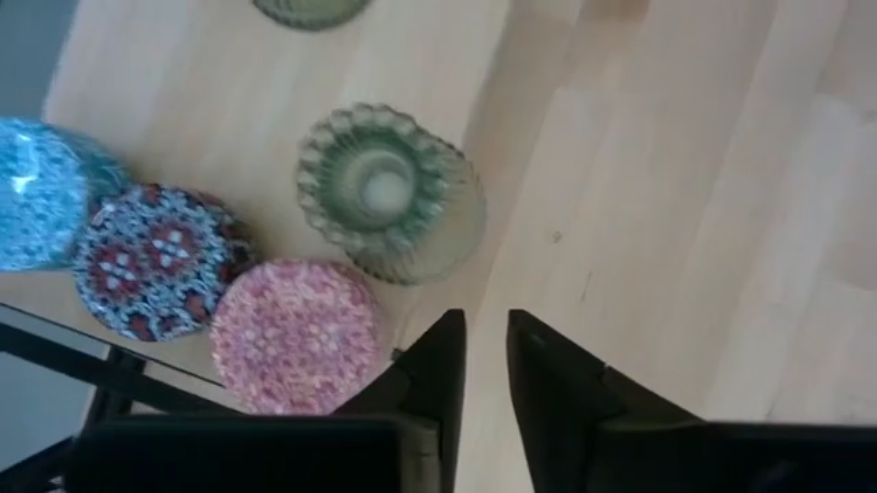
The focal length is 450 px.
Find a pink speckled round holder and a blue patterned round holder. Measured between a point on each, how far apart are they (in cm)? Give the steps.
Pink speckled round holder: at (299, 348), depth ≈ 16.5 cm
Blue patterned round holder: at (62, 177), depth ≈ 16.5 cm
Offset across the image ≈ 11.0 cm
Depth offset = 16.5 - 16.5 = 0.0 cm
Distance = √(offset across the image² + depth offset²) = √(11.0² + 0.0²) = 11.0 cm
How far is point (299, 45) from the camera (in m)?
0.207
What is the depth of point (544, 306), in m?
0.347
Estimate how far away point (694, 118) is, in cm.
34.1
